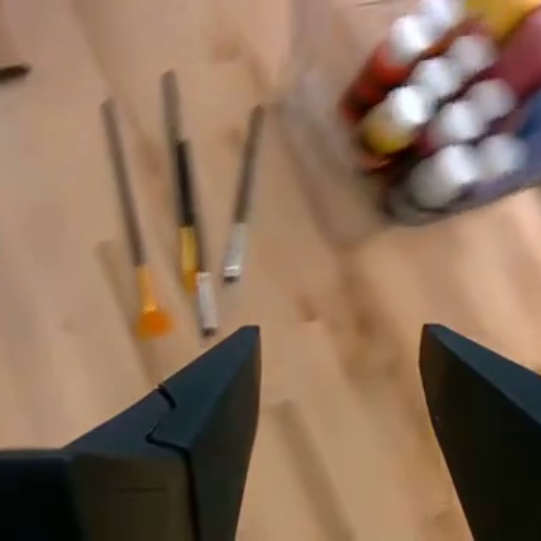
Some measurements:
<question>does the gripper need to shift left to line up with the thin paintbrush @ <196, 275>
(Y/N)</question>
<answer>Y</answer>
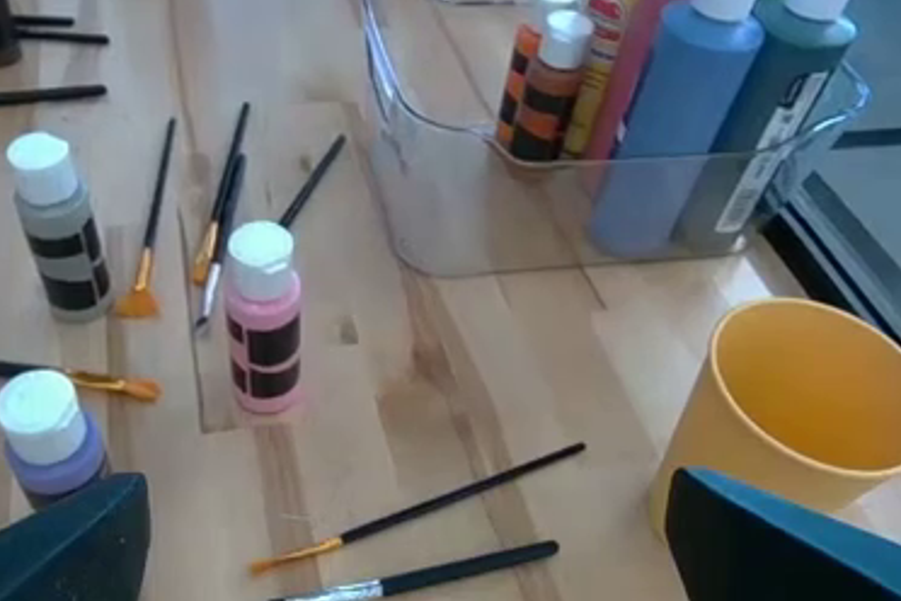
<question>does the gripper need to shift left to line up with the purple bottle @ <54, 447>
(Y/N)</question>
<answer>Y</answer>
